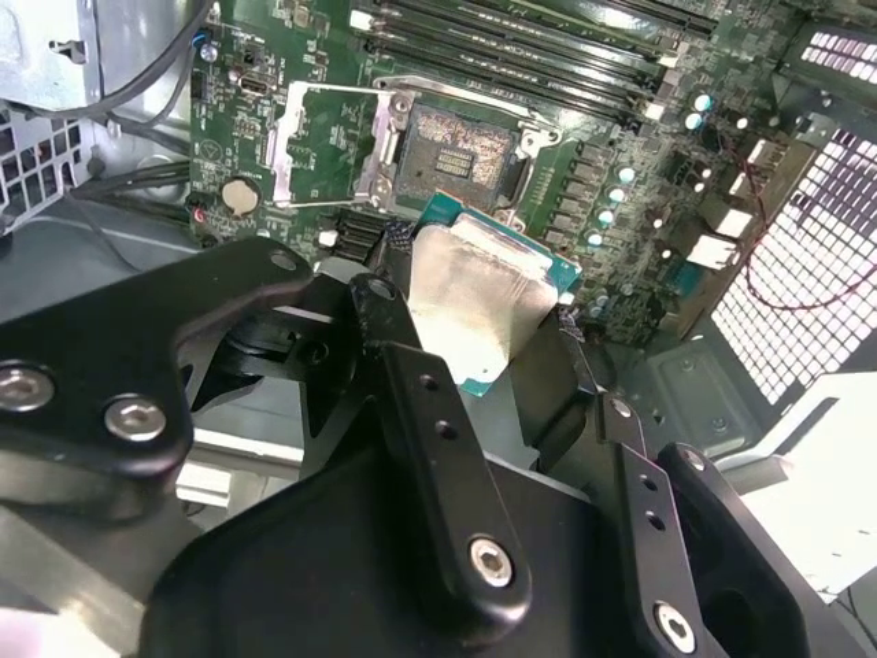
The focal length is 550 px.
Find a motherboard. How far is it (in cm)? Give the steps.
Pixel: (585, 122)
Opposite edges: (192, 173), (726, 173)
Span in the image = 726 - 192 = 534 px
True span ~ 29.9 cm
Depth = focal length * true span / span in the image = 550 * 29.9 / 534 = 30.8 cm
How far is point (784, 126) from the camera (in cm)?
27.8
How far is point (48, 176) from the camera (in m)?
0.282
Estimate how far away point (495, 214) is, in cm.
31.3
